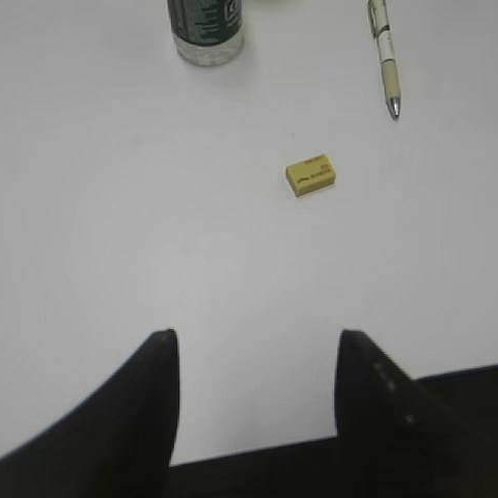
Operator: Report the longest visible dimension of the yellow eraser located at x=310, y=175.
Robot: 34 mm.
